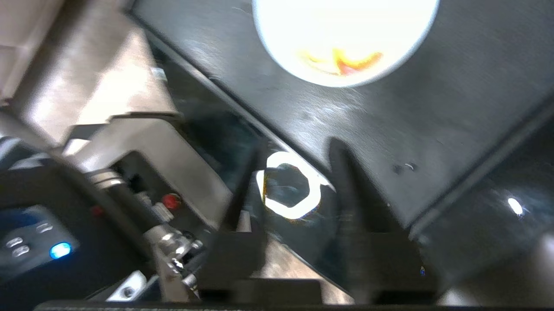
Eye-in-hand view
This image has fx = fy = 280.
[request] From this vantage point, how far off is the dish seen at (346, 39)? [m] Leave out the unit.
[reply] 0.23
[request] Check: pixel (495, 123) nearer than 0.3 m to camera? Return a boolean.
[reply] True
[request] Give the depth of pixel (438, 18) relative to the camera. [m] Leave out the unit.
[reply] 0.22
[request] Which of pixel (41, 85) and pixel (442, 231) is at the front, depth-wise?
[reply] pixel (442, 231)
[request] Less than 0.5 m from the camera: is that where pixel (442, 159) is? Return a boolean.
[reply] True
